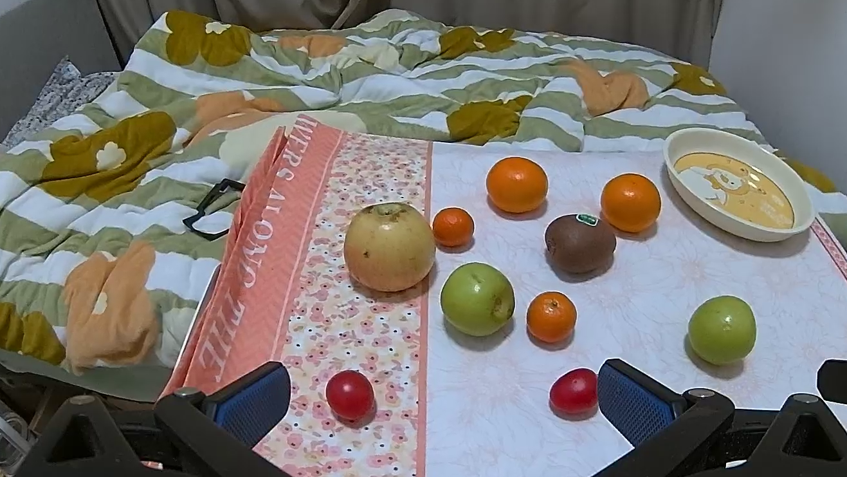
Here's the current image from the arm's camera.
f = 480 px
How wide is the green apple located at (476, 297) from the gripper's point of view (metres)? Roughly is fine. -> In reality, the green apple located at (476, 297) is 0.05 m wide.
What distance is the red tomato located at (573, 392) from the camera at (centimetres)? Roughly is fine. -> The red tomato located at (573, 392) has a depth from the camera of 30 cm.
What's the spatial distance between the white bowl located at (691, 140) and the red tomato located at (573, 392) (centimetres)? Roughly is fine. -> The actual distance between the white bowl located at (691, 140) and the red tomato located at (573, 392) is close to 40 cm.
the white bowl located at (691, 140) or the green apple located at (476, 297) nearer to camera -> The white bowl located at (691, 140) and the green apple located at (476, 297) differ in depth, and the closer of them is the green apple.
